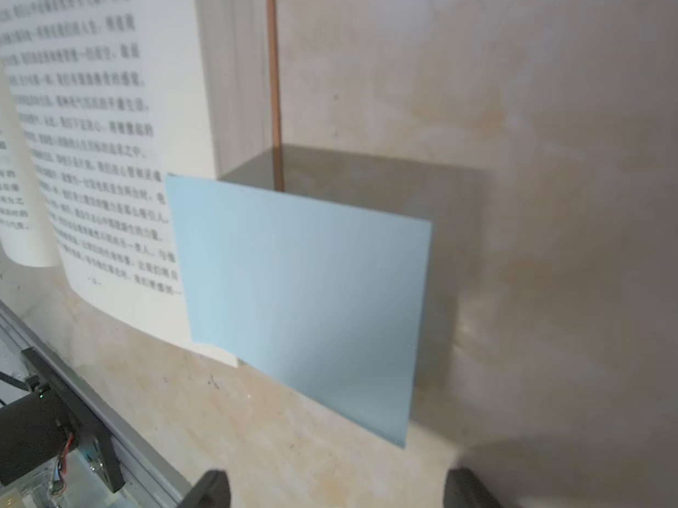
1. is pixel (576,262) behind the blue sticky note located at (300,305) depth-wise
Return a boolean.
false
2. Tell me how far into the scene pixel (585,298) sits, measured from the camera. Use centimeters.
approximately 6.1cm
3. Tell me if pixel (424,167) is beyond 3.9cm from the camera. Return a boolean.
true
